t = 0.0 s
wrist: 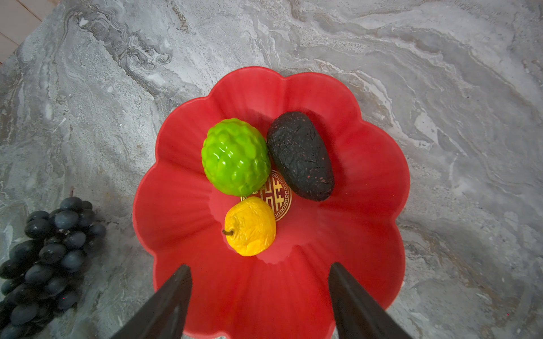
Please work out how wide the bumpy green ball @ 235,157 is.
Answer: Approximately 0.062 m.
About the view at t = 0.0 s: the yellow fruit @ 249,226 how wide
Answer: Approximately 0.048 m.
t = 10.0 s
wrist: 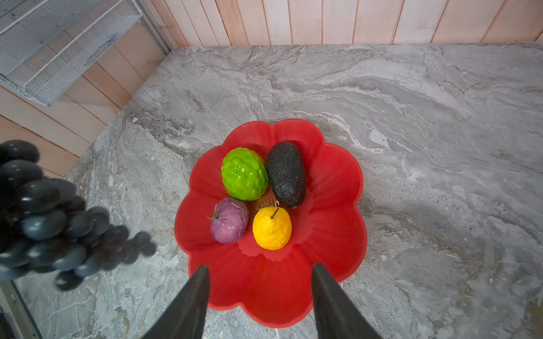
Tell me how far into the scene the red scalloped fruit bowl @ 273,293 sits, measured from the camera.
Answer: Approximately 0.214 m.
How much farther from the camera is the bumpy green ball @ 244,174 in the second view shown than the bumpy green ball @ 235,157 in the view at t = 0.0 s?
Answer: 0.085 m.
